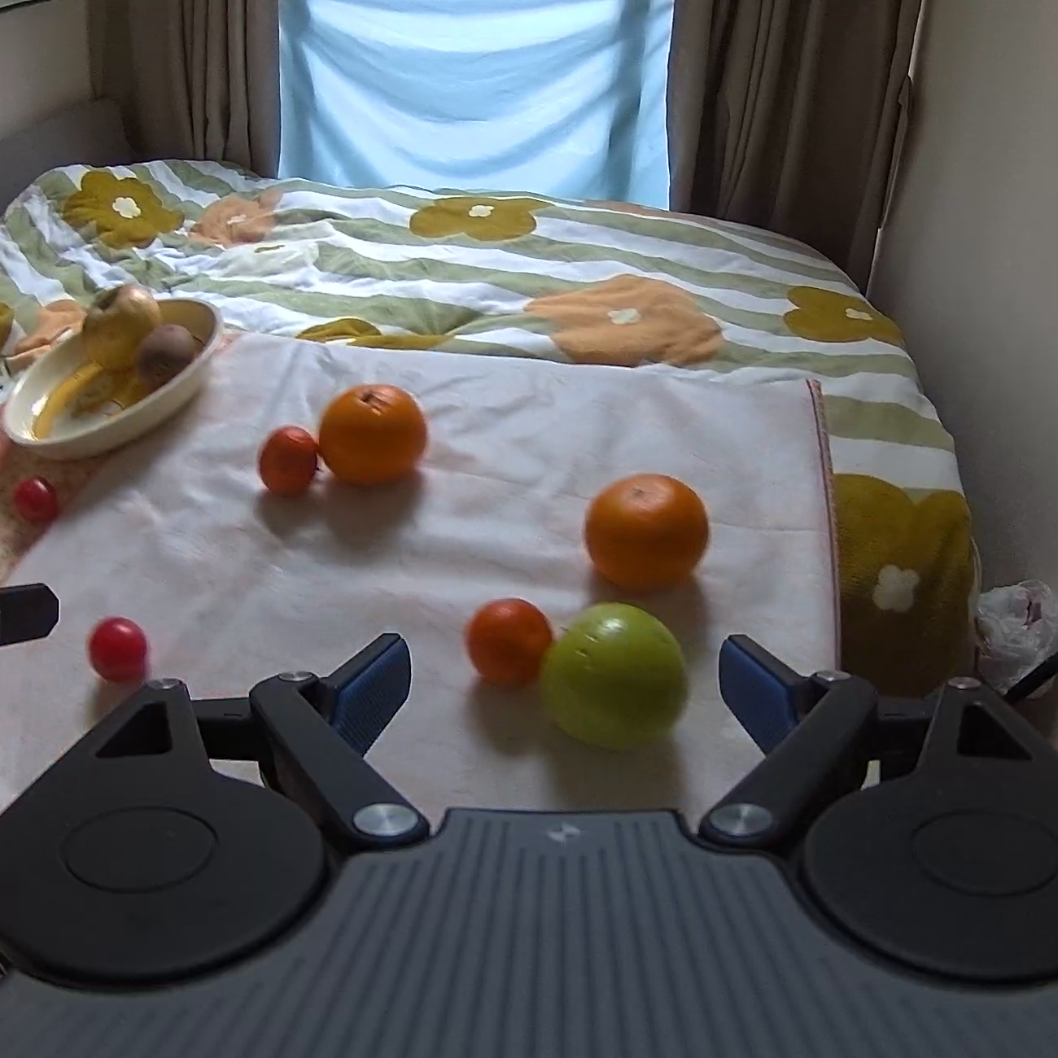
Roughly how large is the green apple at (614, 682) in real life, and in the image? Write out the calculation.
Real span ≈ 5.4 cm
Edges: (571, 735), (663, 624)
Span in the image = sqrt((663 - 571)^2 + (735 - 624)^2) = 144 px
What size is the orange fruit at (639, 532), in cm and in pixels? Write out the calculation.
Real span ≈ 5.7 cm
Edges: (585, 544), (707, 519)
Span in the image = sqrt((707 - 585)^2 + (544 - 519)^2) = 125 px
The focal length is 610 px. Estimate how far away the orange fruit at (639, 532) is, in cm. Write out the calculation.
Distance = focal length * real span / span in the image = 610 * 5.7 / 125 = 27.8 cm
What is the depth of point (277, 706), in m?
0.081
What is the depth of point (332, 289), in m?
0.923
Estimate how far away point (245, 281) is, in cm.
93.5
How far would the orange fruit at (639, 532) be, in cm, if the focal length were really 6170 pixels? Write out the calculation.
Distance = focal length * real span / span in the image = 6170 * 5.7 / 125 = 281.4 cm
